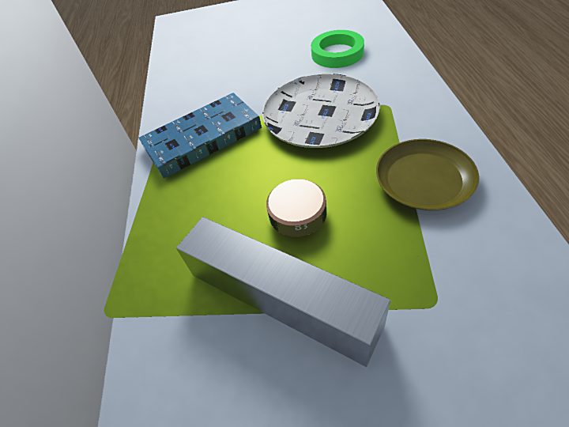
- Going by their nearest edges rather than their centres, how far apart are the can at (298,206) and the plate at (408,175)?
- ~8 cm
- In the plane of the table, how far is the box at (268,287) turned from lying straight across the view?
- ~31°
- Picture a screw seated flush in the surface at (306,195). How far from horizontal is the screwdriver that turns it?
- ~90°
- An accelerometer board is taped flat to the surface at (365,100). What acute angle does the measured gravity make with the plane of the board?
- ~65°
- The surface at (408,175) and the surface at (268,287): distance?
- ~29 cm
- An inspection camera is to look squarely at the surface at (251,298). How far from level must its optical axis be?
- ~0°
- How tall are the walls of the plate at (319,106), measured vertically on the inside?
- ~2 cm
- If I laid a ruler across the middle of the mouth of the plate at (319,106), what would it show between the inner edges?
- ~20 cm
